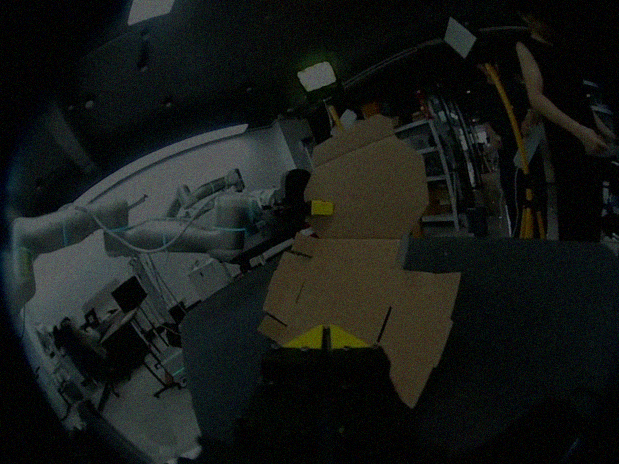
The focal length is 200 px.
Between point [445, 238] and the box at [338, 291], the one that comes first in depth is the box at [338, 291].
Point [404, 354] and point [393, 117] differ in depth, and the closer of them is point [404, 354].
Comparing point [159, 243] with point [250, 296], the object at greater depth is point [250, 296].
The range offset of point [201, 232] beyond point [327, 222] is 11 centimeters.
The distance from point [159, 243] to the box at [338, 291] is 49 centimeters.
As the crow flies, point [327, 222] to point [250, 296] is 38 centimeters.
